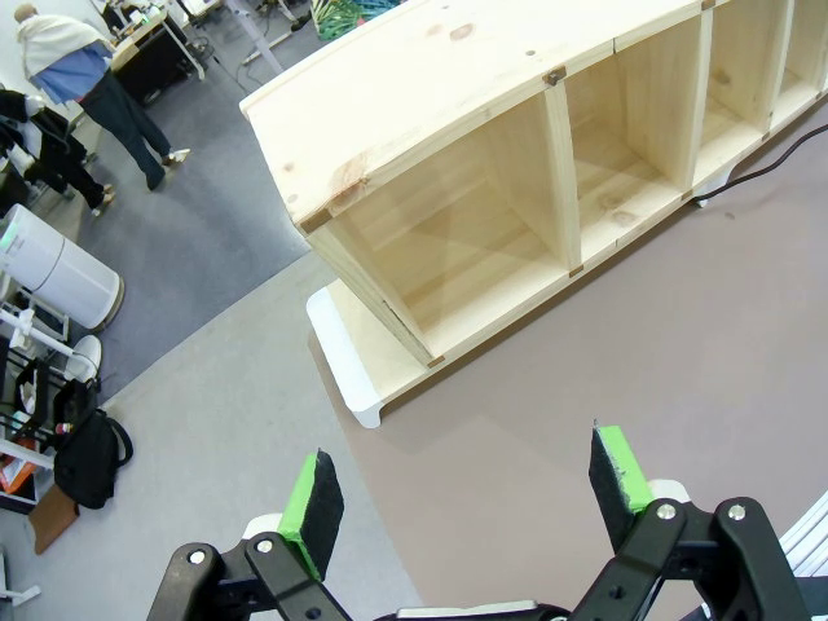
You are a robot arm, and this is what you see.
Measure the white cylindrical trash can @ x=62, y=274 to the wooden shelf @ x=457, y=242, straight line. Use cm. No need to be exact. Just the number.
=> 241
